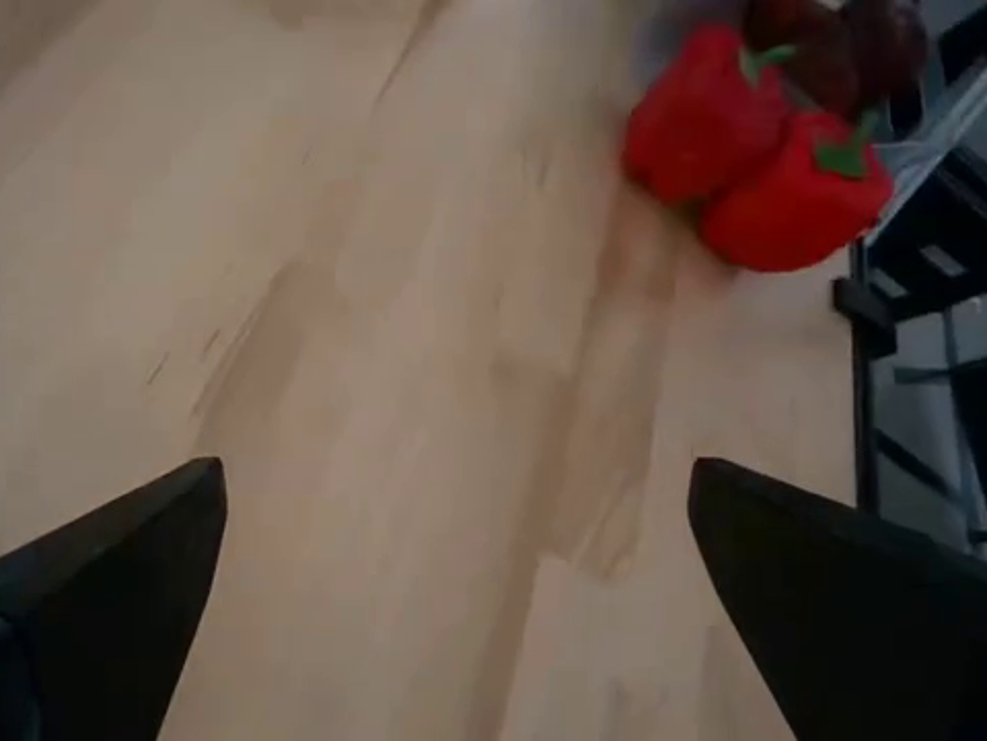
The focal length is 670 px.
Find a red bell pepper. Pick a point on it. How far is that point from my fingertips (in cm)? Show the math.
Where the fingertips would meet: at (468, 493), depth ~ 11.0 cm
Red bell pepper: at (710, 114), depth ~ 32.3 cm
Forward = object depth - fingertip depth = 32.3 - 11.0 = 21.3 cm
Right of the fingertips ~ 13.8 cm
Down from the fingertips ~ -14.7 cm
Total distance = sqrt(forward**2 + right**2 + down**2) = sqrt(21.3**2 + 13.8**2 + (-14.7)**2) = 29.3 cm
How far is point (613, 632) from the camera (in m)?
0.266
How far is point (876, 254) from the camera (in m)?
0.588
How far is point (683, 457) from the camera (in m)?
0.318
